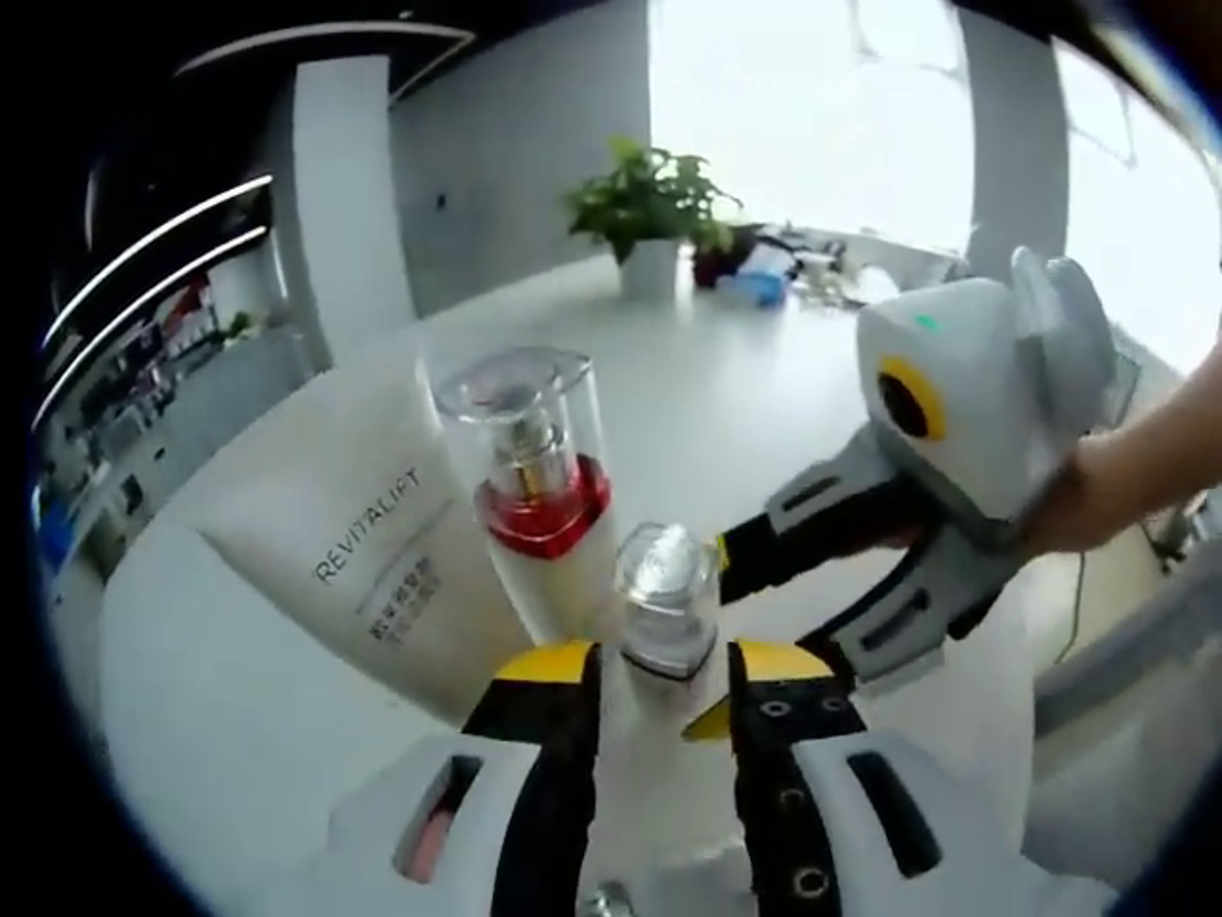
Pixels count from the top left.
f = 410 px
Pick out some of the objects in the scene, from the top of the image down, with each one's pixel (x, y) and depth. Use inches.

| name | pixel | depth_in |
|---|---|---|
| green potted plant | [652, 201] | 27.0 |
| blue plastic object | [768, 291] | 28.0 |
| red and clear bottle | [526, 434] | 4.0 |

